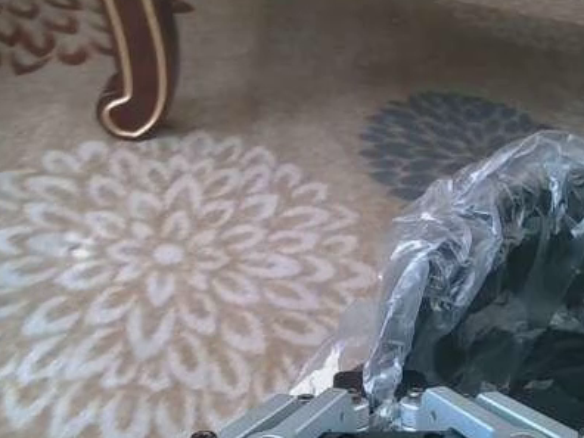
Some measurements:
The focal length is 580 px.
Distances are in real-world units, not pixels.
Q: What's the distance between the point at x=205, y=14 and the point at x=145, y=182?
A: 442 millimeters
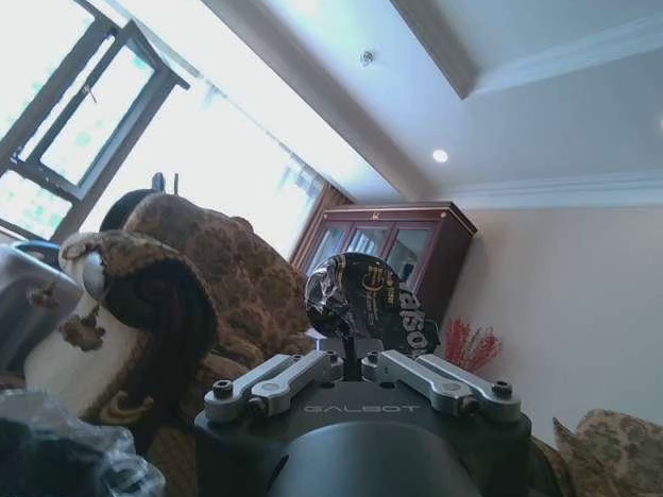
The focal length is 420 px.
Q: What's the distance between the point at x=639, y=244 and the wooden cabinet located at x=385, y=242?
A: 1693 millimeters
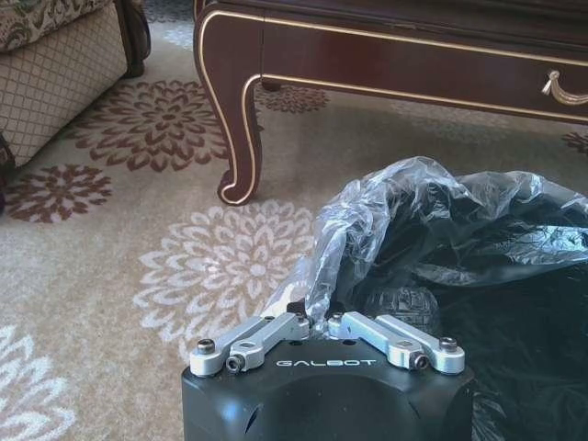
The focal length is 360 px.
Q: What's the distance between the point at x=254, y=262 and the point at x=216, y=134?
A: 508 millimeters
